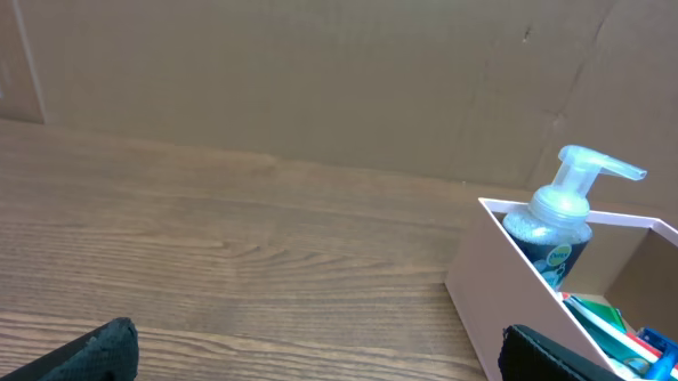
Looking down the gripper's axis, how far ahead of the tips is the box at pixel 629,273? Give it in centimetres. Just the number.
22.4
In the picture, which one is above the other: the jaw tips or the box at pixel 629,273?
the box at pixel 629,273
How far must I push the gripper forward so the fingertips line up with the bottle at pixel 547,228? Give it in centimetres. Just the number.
19.0
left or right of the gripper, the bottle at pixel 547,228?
right
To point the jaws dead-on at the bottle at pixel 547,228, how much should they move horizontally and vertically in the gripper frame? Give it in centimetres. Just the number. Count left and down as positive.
-18.2, 7.6
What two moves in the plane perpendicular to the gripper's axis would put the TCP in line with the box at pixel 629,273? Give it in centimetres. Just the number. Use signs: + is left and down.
-30.1, 14.5
